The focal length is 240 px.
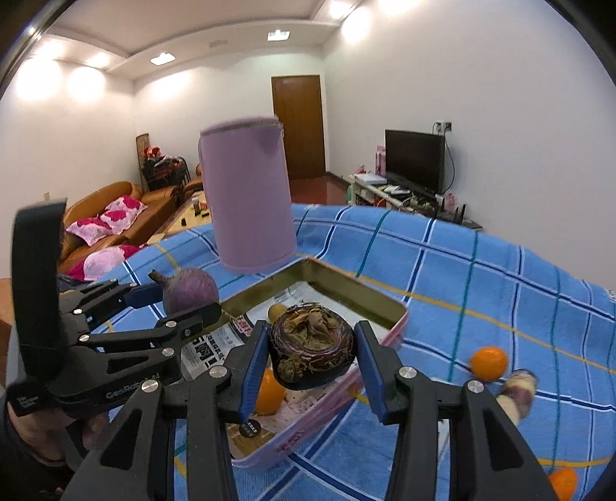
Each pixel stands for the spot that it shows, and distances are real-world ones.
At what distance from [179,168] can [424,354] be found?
13.469 ft

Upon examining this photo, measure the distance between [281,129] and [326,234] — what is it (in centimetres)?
19.0

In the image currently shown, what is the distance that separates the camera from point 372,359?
0.084 metres

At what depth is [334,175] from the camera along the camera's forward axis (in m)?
3.960

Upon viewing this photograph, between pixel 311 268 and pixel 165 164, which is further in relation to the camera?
pixel 165 164

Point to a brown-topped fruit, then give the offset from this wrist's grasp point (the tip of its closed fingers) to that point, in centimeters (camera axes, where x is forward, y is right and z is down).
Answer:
(312,347), offset (-2.8, -0.1, 0.0)

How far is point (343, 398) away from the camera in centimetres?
15.9

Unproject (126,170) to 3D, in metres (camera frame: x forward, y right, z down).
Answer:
(2.834, -3.120, -1.598)

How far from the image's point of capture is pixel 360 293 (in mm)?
255

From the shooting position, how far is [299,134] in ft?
12.456

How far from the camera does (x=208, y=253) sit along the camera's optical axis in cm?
40.8

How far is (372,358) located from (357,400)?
12.7 cm

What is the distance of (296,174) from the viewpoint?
4166mm

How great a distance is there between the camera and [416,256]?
0.313 meters

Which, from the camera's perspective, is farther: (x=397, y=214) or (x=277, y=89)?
(x=277, y=89)

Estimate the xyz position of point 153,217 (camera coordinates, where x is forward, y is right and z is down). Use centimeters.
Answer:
(216.6, -175.9, -54.0)

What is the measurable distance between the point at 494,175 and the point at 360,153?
2.052 meters

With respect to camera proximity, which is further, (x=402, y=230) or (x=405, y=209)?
(x=405, y=209)

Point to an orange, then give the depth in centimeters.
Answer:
(489,363), 16.2 centimeters
